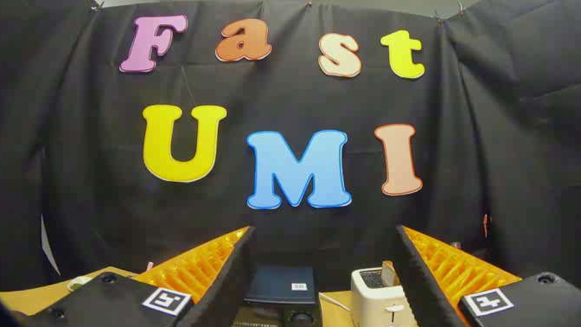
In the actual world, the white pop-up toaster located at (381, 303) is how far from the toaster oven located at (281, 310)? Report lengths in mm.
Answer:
192 millimetres
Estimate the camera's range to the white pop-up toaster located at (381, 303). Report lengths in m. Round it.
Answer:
0.47 metres
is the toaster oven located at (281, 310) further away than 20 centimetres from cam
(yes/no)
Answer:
Yes
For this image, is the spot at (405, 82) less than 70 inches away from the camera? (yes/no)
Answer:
Yes
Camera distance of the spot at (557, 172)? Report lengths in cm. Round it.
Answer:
55 centimetres
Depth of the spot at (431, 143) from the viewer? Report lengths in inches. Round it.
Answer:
40 inches
